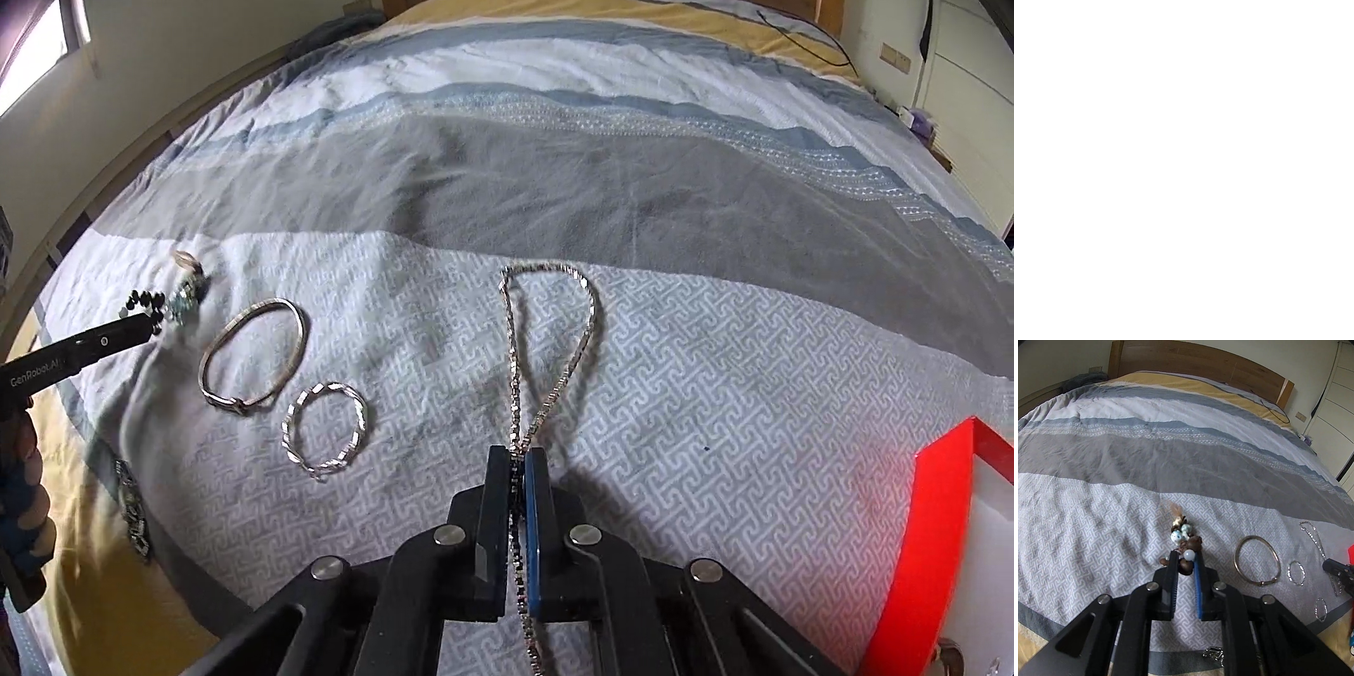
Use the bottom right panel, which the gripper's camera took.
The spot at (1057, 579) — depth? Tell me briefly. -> Around 101 mm.
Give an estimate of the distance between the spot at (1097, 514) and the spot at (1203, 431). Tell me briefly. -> Somewhere around 318 mm.
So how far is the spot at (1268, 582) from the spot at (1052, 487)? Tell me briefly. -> 308 mm or so.
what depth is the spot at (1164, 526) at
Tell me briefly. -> Its depth is about 165 mm.
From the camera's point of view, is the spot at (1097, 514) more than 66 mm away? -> yes
